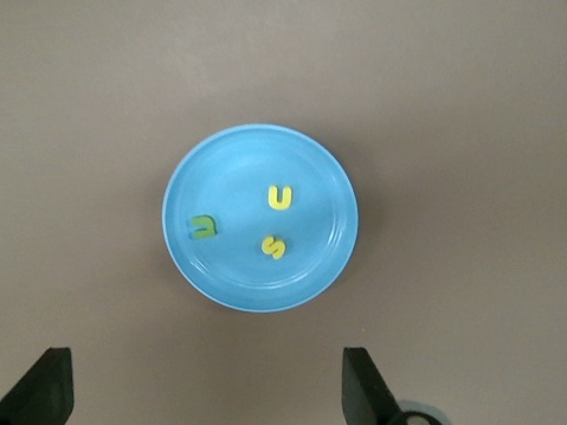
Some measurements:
TCP lateral offset to the blue plate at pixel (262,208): right by 3.5 cm
the blue plate ahead of fingertips along the gripper's axis: 31.9 cm
wrist-cam vertical offset from the gripper's centerline to the blue plate: up by 0.8 cm
